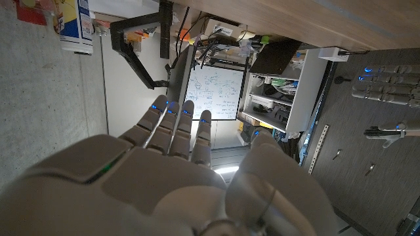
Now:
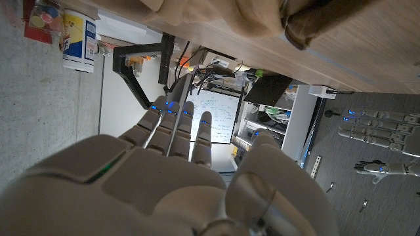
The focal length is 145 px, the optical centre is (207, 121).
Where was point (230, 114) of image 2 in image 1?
[235, 89]
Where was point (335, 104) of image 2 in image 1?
[347, 68]
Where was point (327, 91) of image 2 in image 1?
[339, 53]
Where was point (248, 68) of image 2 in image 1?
[253, 35]
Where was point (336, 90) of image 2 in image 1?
[349, 51]
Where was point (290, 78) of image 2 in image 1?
[298, 43]
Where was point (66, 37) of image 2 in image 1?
[60, 15]
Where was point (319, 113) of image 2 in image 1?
[329, 78]
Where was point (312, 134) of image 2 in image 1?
[320, 101]
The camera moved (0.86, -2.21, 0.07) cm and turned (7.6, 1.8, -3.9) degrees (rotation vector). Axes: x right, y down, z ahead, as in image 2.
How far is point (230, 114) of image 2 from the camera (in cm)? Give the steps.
In image 1: (235, 89)
Lens distortion: small
Without the rotation = (235, 89) rotated by (-7.6, -1.8, 3.9) degrees = (231, 111)
Shift in y = 111 - 114 = -3 px, too small to triangulate
Estimated depth ≈ 239.6 cm
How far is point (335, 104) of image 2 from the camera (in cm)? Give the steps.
In image 1: (347, 68)
Lens distortion: small
Without the rotation = (347, 68) rotated by (-7.6, -1.8, 3.9) degrees = (336, 99)
Shift in y = 99 - 104 = -5 px, too small to triangulate
Estimated depth ≈ 172.2 cm
